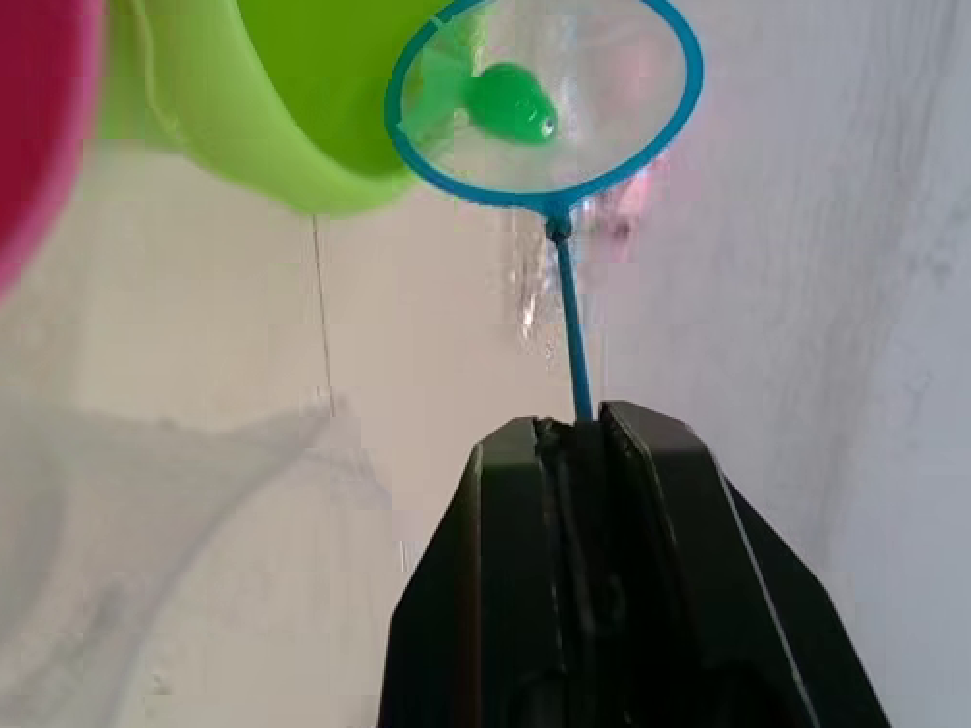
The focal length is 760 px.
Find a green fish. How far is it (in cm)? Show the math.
Position in the image: (512, 101)
Opposite edges: (413, 92), (548, 98)
Size in the image = sqrt((548 - 413)^2 + (98 - 92)^2) = 135 px
True size: about 3.2 cm
Distance from the camera = focal length * true size / size in the image = 760 * 3.2 / 135 = 18.0 cm
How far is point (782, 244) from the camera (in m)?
0.649
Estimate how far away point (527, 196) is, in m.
0.169
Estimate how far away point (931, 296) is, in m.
0.626
